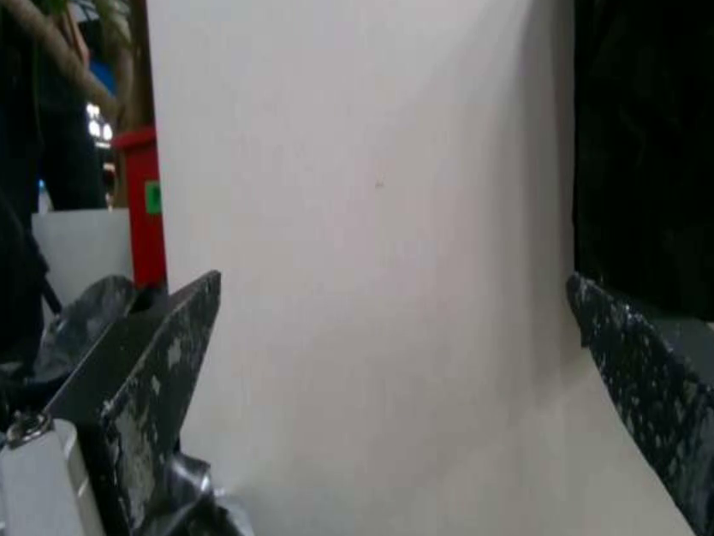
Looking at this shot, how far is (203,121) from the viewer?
0.51 metres

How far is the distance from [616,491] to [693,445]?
44.3cm

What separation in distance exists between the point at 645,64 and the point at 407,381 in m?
0.31

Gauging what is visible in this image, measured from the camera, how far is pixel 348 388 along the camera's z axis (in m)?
0.49

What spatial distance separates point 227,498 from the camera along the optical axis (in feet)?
1.74

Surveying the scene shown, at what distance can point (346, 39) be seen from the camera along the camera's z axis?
1.503ft

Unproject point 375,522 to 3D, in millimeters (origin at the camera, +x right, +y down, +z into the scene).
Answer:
(22, 230, 501)

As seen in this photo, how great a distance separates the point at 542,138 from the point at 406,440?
0.939ft

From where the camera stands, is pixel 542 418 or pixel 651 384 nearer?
pixel 651 384

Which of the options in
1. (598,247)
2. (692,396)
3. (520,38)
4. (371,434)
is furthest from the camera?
(371,434)

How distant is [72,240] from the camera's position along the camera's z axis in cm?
81.2

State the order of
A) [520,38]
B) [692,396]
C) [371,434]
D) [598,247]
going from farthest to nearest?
[371,434] → [520,38] → [598,247] → [692,396]

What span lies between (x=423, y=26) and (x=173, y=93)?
0.30 meters

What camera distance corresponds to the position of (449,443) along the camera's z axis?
1.551 feet

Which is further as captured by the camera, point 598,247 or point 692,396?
point 598,247

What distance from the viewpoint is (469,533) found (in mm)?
478

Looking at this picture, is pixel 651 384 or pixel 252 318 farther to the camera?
pixel 252 318

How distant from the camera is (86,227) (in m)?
0.81

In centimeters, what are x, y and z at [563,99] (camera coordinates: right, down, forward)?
(20.5, -12.5, 41.6)

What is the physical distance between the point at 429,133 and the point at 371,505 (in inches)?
13.05

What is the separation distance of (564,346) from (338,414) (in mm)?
256

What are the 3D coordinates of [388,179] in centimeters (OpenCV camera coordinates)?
(3.4, -7.3, 46.0)

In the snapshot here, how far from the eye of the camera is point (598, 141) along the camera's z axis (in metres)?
0.33
